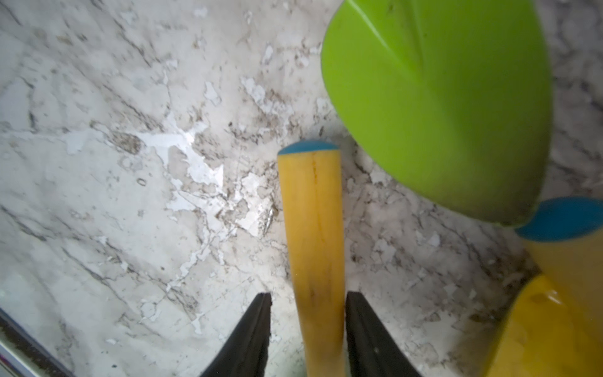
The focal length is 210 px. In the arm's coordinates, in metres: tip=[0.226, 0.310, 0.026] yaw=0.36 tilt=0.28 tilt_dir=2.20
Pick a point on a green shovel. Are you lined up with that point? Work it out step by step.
Green shovel: at (436, 72)
Going straight down, the gripper lands at: (304, 307)
Error right in the picture: about 0.051 m
Error up in the picture: about 0.093 m
Picture right, in the arm's axes = (cos(yaw), sin(yaw)) = (cos(0.36), sin(0.36)) = (0.936, 0.352)
Picture up, in the arm's axes = (-sin(yaw), cos(yaw)) = (-0.352, 0.936)
Move = error right * picture right + error up * picture up = 0.051 * (0.936, 0.352) + 0.093 * (-0.352, 0.936) = (0.015, 0.105) m
New position = tip + move = (0.226, 0.310) + (0.015, 0.105) = (0.241, 0.415) m
Distance to move = sqrt(0.015^2 + 0.105^2) = 0.106 m
Lined up (within 0.02 m)? 0.106 >= 0.02, so no
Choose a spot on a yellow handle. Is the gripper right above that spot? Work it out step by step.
Yellow handle: at (319, 292)
Going straight down, the gripper lands at: (304, 307)
Error right in the picture: about 0.007 m
Error up in the picture: about 0.016 m
Picture right, in the arm's axes = (cos(yaw), sin(yaw)) = (cos(0.36), sin(0.36)) = (0.936, 0.352)
Picture up, in the arm's axes = (-sin(yaw), cos(yaw)) = (-0.352, 0.936)
Move = error right * picture right + error up * picture up = 0.007 * (0.936, 0.352) + 0.016 * (-0.352, 0.936) = (0.001, 0.017) m
New position = tip + move = (0.226, 0.310) + (0.001, 0.017) = (0.227, 0.327) m
Distance to move = sqrt(0.001^2 + 0.017^2) = 0.017 m
Lined up (within 0.02 m)? 0.017 < 0.02, so yes
